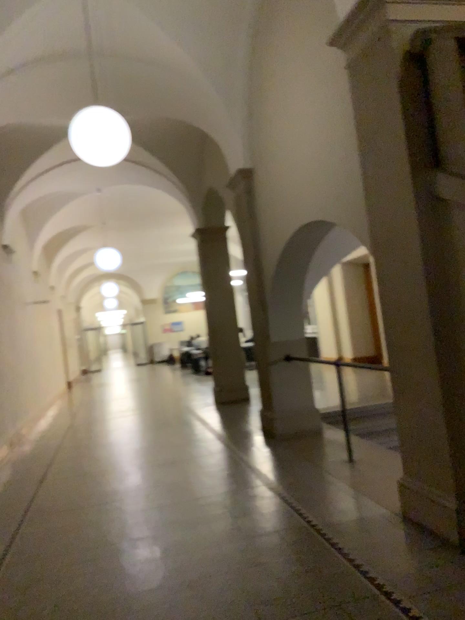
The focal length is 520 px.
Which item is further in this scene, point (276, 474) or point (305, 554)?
point (276, 474)

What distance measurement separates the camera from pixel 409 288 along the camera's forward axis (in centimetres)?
316

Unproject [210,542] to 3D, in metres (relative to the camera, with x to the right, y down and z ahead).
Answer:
(-0.14, 1.58, 3.43)

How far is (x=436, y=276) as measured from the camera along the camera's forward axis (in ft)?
9.69

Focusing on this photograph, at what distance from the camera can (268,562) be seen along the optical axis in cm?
306

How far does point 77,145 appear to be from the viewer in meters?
4.39

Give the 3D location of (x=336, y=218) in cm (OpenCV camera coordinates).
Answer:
(89, -72, 439)

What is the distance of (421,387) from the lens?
3.18 meters

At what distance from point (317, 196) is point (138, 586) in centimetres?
336

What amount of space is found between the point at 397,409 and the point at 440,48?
2186mm

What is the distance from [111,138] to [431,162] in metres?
2.68

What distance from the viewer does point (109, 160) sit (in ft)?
14.9

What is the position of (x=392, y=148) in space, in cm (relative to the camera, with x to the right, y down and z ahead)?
(98, -95, 316)

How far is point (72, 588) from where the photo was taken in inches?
120

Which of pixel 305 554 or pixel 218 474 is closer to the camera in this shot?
pixel 305 554

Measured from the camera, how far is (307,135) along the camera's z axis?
4.75 m

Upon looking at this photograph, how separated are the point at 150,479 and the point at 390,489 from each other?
2.22 meters

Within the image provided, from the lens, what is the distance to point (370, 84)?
3371 mm

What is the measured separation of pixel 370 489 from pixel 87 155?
3.60m

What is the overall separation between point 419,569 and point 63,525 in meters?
2.65
